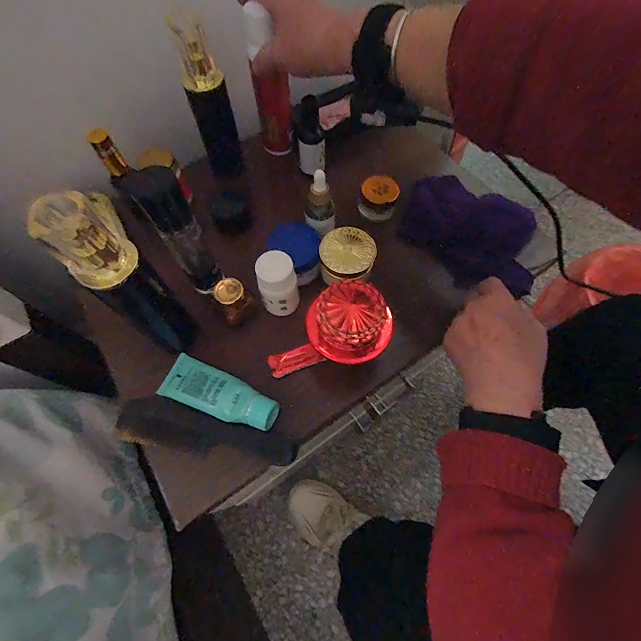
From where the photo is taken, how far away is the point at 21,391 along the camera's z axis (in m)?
0.349

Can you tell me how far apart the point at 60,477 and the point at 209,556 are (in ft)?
1.459

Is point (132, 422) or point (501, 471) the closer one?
point (501, 471)

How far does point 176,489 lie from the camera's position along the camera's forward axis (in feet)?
0.916

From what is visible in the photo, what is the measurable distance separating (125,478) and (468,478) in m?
0.373

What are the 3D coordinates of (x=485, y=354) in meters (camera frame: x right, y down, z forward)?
(0.135, 0.028, 0.272)

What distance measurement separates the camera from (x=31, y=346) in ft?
1.191

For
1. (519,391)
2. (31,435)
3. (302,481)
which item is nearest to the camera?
(519,391)

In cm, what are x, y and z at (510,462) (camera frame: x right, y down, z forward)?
(12.6, 9.4, 22.2)

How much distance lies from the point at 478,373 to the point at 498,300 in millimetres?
68

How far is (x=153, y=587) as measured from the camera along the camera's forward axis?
34.5 centimetres

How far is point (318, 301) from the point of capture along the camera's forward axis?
0.272 m

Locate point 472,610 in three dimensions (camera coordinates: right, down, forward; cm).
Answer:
(9.3, 17.9, 20.6)

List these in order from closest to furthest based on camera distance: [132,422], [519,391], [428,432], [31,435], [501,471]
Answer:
[501,471] → [519,391] → [132,422] → [31,435] → [428,432]

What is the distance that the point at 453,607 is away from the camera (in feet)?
0.702

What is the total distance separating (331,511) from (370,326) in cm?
47.8

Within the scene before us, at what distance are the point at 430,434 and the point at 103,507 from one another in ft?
2.043

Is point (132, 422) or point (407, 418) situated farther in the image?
point (407, 418)

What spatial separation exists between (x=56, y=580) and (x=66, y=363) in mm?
214

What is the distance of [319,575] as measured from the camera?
2.110 feet

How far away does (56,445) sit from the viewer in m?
0.344

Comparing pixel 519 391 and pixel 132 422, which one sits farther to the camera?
pixel 132 422

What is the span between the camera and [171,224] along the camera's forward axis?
401 mm
